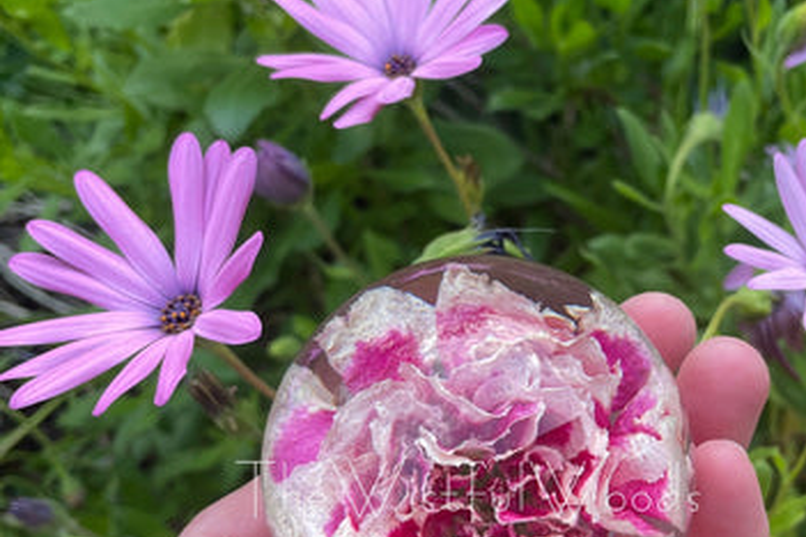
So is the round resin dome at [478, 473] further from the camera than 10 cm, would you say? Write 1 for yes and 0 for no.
1
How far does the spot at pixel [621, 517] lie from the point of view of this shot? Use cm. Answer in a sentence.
The estimated depth of the spot at pixel [621, 517] from the camera is 30.7 cm.
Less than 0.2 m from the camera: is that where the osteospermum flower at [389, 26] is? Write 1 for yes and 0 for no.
0
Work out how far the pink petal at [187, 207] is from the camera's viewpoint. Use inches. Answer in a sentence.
Looking through the camera, the pink petal at [187, 207] is about 12.6 in away.
